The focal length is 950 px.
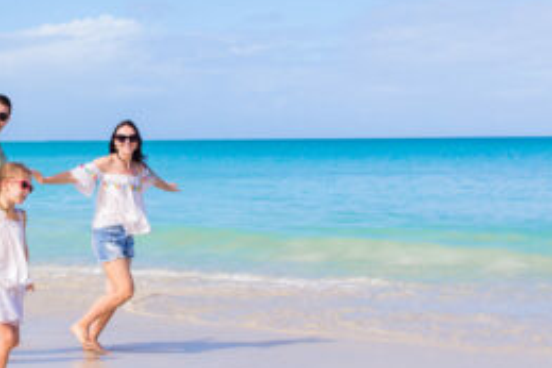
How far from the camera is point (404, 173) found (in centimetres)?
5489

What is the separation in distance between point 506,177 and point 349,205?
64.8 ft

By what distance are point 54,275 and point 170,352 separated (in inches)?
237

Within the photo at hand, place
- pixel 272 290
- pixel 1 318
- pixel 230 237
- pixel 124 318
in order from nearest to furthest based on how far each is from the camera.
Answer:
pixel 1 318 < pixel 124 318 < pixel 272 290 < pixel 230 237

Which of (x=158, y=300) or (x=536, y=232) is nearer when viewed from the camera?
(x=158, y=300)

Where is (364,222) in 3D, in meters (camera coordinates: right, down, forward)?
(2.12, 0.92, 23.54)

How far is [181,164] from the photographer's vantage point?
7351 cm

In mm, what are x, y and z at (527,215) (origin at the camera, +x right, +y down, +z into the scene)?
(6500, 800, 25522)

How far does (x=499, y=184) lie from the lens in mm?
41960

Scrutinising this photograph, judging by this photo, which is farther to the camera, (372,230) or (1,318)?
(372,230)

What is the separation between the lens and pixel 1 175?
613cm

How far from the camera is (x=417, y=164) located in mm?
68283

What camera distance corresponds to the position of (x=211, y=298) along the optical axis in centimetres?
1108

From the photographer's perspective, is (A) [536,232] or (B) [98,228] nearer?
(B) [98,228]

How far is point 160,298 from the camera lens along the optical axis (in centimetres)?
1097

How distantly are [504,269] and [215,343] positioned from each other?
7566 mm

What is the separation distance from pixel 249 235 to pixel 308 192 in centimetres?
1802

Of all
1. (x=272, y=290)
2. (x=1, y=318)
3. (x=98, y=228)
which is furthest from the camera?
(x=272, y=290)

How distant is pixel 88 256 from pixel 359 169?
46.9 m

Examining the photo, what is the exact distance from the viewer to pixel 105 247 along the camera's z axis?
24.6 ft

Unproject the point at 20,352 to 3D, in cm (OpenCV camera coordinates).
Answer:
(-206, 136, 766)

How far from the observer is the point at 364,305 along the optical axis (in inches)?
425

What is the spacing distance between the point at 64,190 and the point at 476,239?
24.5 meters
